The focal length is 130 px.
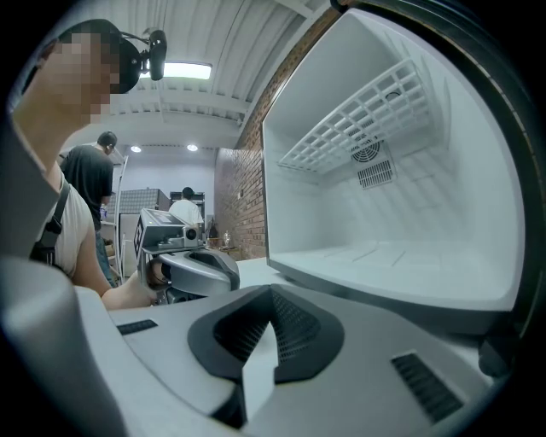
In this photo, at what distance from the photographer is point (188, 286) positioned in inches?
5.08

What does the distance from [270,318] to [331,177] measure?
0.338m

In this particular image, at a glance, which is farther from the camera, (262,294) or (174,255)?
(174,255)

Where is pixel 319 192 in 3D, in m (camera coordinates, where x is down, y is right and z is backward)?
(-0.064, 0.116, -0.305)

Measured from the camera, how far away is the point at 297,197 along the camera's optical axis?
27.7cm

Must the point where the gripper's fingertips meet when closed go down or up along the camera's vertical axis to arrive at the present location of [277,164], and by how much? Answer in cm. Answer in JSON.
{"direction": "up", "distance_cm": 17.0}

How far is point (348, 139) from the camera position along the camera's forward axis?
0.190 metres

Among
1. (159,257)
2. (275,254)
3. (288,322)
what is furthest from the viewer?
(275,254)

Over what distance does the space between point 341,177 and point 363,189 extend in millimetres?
65

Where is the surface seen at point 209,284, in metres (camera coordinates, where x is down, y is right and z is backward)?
(0.073, -0.069, -0.125)

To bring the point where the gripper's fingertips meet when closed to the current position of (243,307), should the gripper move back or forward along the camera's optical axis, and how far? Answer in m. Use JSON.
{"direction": "back", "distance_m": 0.036}

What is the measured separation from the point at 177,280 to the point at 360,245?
35.0 cm

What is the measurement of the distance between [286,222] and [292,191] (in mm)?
69

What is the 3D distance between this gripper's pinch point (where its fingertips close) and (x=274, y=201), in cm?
17.3

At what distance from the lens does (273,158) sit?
26.5 cm

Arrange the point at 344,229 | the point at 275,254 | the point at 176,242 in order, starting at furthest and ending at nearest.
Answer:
the point at 344,229 → the point at 275,254 → the point at 176,242

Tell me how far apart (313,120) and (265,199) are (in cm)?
24.5

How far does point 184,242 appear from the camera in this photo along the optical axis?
7.21 inches

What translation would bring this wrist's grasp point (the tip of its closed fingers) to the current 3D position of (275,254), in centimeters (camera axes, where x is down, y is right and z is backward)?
(1.7, 1.4, -13.8)

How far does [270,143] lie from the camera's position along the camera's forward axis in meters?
0.266

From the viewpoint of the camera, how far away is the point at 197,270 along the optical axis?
0.131m

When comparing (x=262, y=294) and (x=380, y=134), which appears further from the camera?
(x=380, y=134)

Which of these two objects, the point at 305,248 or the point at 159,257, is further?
the point at 305,248

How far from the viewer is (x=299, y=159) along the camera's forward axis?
0.258 meters

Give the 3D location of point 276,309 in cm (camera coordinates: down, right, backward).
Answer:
(7.4, 0.4, -9.2)

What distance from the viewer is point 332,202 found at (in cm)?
31.9

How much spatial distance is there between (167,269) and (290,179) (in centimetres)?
27.2
